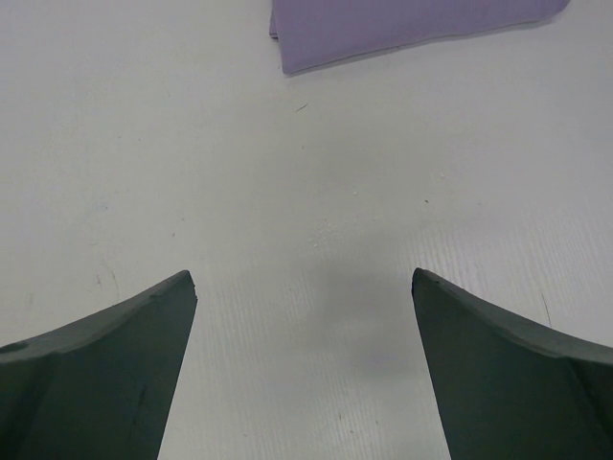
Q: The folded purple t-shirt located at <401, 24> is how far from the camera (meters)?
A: Approximately 0.329 m
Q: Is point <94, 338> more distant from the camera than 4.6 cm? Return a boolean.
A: True
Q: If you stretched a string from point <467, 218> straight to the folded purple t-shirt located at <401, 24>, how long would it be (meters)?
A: Approximately 0.182 m
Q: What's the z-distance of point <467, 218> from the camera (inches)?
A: Approximately 11.5 in
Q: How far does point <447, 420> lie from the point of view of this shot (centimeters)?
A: Approximately 11.3 cm
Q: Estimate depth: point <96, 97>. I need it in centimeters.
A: Approximately 39.5 cm
